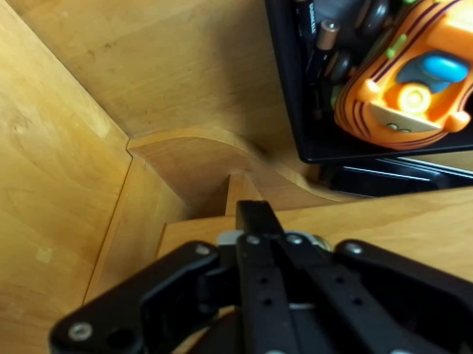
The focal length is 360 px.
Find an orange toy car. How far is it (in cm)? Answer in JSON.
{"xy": [436, 60], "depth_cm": 20.7}
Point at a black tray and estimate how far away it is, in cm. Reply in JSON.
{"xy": [327, 145], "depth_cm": 31.5}
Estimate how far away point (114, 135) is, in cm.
38.8
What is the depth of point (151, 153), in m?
0.400
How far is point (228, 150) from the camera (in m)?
0.377
